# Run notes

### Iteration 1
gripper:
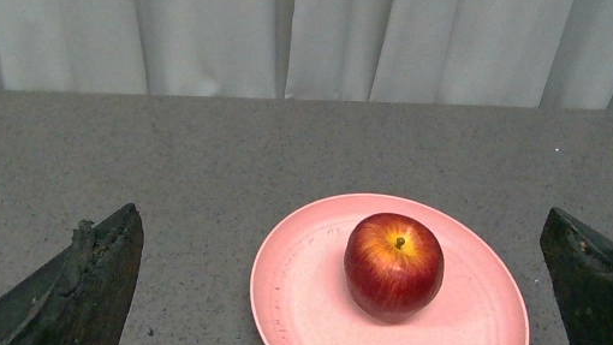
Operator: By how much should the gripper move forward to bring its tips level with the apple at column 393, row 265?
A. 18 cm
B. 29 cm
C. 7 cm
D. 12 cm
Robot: A. 18 cm
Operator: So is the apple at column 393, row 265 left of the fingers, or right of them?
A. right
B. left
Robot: A. right

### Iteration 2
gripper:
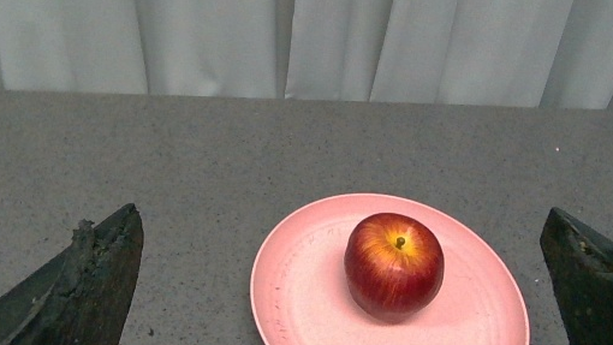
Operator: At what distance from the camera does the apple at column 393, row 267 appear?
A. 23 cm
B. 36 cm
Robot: B. 36 cm
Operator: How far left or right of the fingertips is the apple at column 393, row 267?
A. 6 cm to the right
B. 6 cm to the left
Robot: A. 6 cm to the right
